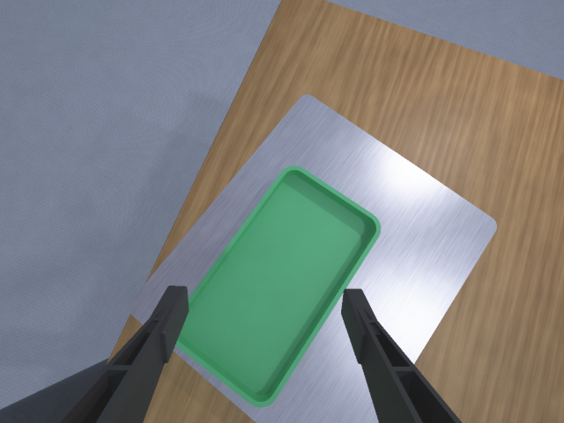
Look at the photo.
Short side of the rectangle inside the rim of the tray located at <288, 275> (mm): 134
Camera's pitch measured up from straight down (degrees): 12
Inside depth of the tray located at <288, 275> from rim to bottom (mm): 20
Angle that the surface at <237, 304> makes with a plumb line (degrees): 90
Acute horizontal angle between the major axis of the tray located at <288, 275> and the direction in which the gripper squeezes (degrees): 56
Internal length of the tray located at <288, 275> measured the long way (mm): 246
